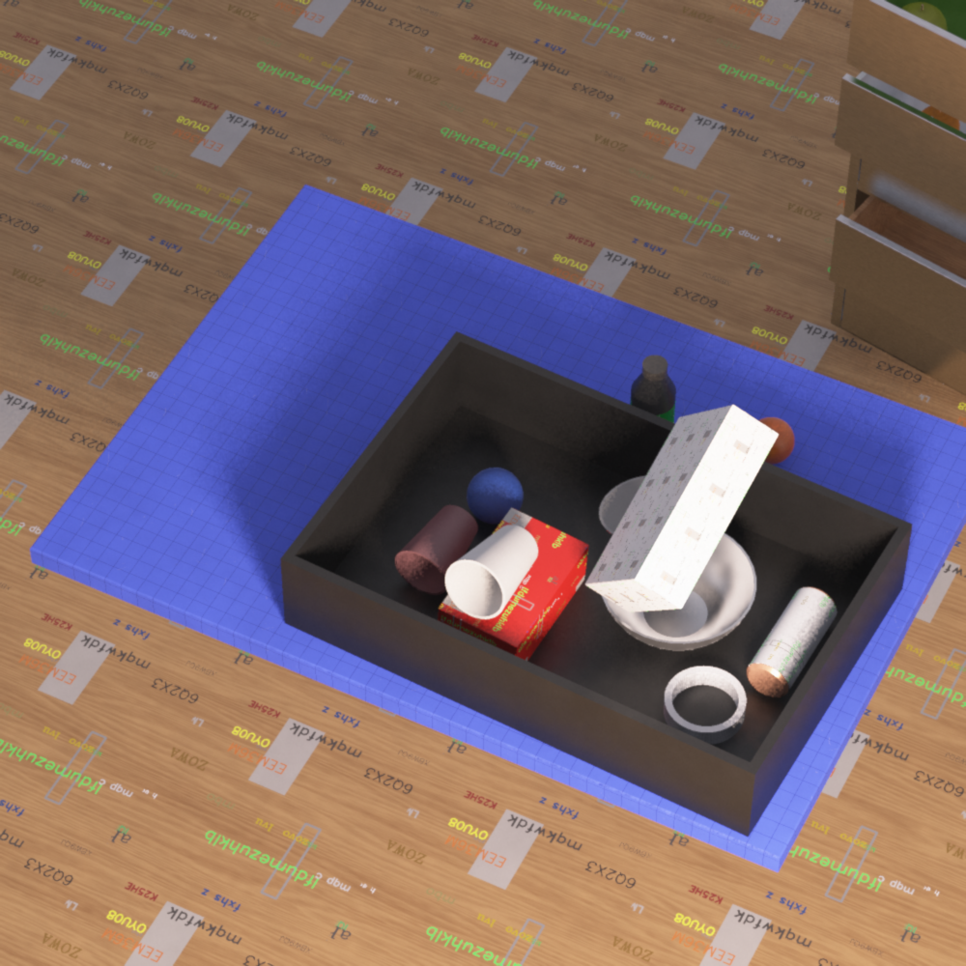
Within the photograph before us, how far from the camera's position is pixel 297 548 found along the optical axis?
12.798ft

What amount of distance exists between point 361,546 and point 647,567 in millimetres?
460

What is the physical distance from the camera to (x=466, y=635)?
3822 mm

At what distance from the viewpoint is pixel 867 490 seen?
13.496 ft

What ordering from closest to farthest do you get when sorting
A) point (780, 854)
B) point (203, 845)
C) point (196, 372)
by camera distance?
point (780, 854) → point (196, 372) → point (203, 845)

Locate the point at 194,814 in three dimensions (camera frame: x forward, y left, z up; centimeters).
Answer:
(470.5, 39.4, -45.4)

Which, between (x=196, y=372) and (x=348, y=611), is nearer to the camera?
(x=348, y=611)

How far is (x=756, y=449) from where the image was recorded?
148.31 inches

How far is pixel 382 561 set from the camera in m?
4.038

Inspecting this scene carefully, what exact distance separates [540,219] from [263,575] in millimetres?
1536

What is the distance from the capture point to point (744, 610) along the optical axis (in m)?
3.932

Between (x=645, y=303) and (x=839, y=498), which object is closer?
(x=839, y=498)

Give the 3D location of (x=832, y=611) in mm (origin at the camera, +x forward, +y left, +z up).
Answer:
(3944, -400, -148)

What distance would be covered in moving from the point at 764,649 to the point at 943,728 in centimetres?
97.2

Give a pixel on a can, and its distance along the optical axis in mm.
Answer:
[791,641], 3899 mm

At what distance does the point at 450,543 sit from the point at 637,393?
0.960 feet

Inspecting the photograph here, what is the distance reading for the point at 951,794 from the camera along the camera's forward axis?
473.0cm

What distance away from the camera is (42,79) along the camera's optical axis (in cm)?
563.0
